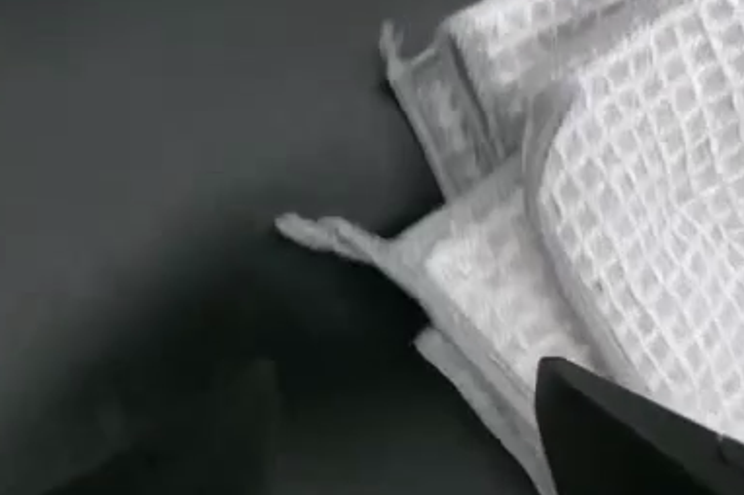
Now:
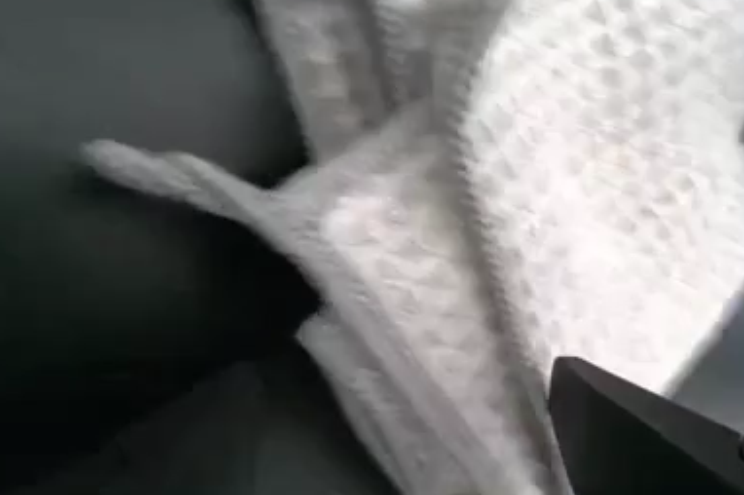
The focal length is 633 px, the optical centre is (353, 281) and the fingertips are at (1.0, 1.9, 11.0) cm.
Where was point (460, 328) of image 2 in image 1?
[542, 339]
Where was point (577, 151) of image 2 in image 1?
[686, 180]
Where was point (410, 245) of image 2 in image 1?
[497, 278]
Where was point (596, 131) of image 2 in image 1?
[710, 159]
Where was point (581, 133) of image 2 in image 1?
[691, 163]
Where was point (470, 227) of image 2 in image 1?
[551, 263]
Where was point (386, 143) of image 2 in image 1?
[483, 196]
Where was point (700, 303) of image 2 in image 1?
out of view
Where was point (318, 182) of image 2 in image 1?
[425, 232]
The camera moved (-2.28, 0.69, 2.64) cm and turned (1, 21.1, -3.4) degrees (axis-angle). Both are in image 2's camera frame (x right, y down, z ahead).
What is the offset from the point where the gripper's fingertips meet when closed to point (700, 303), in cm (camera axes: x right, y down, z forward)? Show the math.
Same point in image 1: out of view, so can't triangulate
Depth by eye ≈ 16.6 cm
Right of the camera = (x - centre x) · depth / focal length = (700 - 353) · 16.6 / 633 = 9.1 cm
Down from the camera = (y - centre y) · depth / focal length = (303 - 281) · 16.6 / 633 = 0.6 cm
Offset = (right, down, depth) - fingertips = (9.1, 0.6, 16.6) - (1.0, 1.9, 11.0) = (8.1, -1.3, 5.6) cm
Between the fingers? no
